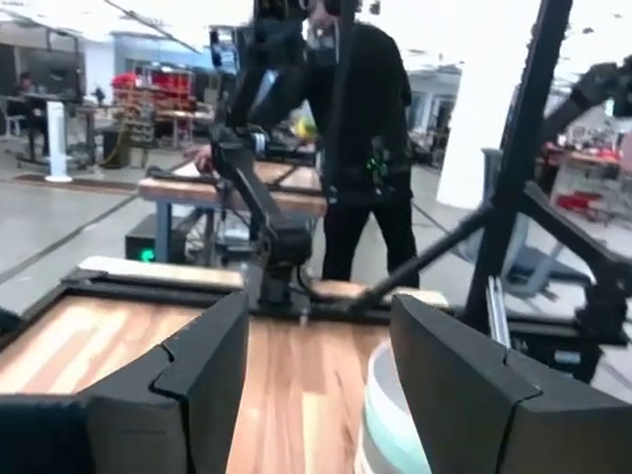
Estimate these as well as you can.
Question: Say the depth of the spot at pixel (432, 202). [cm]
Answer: 548.8 centimeters

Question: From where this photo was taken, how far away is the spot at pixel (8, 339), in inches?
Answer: 22.3 inches

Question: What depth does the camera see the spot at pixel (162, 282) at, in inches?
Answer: 31.2 inches

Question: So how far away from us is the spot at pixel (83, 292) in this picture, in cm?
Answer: 72.7 centimeters

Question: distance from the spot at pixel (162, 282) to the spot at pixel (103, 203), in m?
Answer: 4.167 meters

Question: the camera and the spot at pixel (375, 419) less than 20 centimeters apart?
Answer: No

